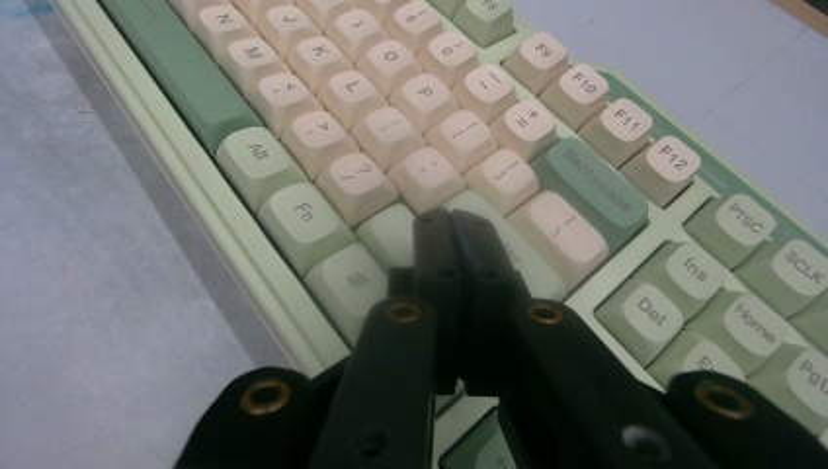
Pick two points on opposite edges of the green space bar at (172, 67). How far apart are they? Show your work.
True size ≈ 1.7 cm
Edges: (156, 80), (200, 47)
Apparent size = √((200 - 156)² + (80 - 47)²) = 55 px
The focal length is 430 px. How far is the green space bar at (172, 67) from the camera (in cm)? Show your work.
Distance from the camera = focal length · true size / apparent size = 430 · 1.7 / 55 = 13.3 cm
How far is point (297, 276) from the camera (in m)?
0.11
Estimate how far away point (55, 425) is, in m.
0.10
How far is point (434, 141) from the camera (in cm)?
13.2
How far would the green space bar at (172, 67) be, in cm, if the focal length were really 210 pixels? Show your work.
Distance from the camera = focal length · true size / apparent size = 210 · 1.7 / 55 = 6.5 cm
